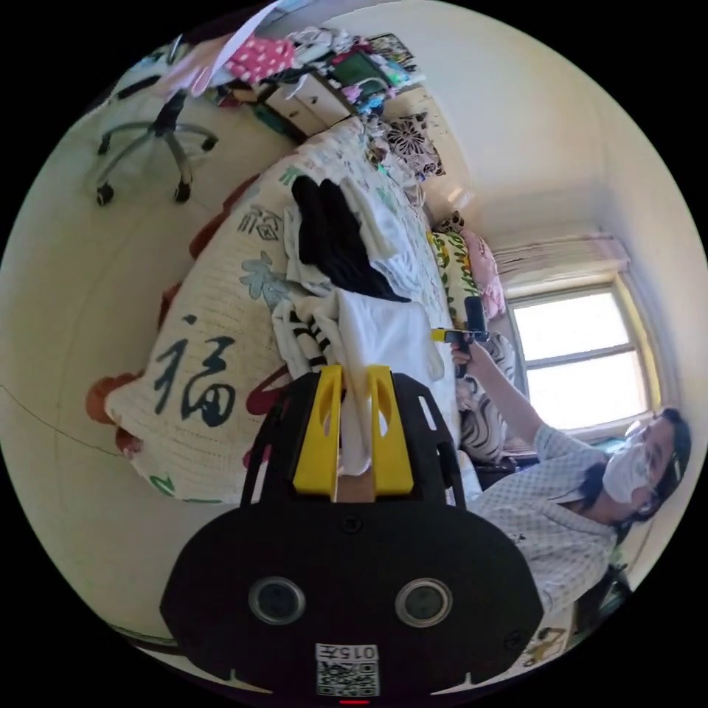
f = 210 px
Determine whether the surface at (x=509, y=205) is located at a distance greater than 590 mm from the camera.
Yes
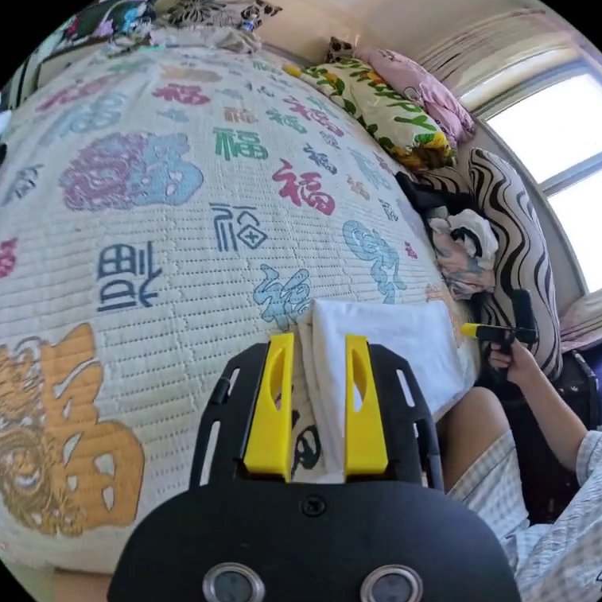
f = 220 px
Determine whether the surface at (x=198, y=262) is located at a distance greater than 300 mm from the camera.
No
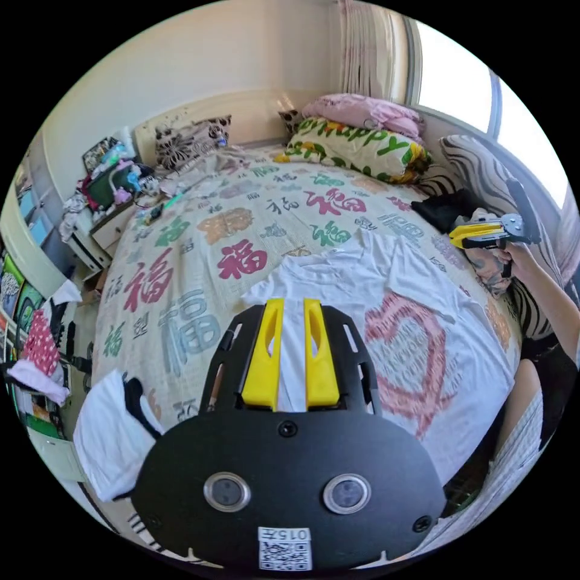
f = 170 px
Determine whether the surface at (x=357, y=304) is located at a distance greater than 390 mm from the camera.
No
